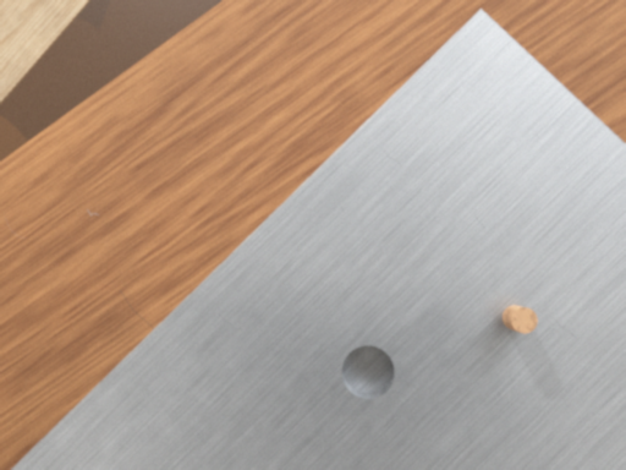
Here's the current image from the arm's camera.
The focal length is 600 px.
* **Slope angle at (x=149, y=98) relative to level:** 0 deg
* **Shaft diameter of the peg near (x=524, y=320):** 0.005 metres
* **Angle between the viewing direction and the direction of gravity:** 6 deg
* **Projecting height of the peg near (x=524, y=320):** 0.007 metres
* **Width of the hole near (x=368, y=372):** 0.011 metres
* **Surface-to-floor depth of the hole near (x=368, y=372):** 0.006 metres
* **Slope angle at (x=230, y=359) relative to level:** 0 deg
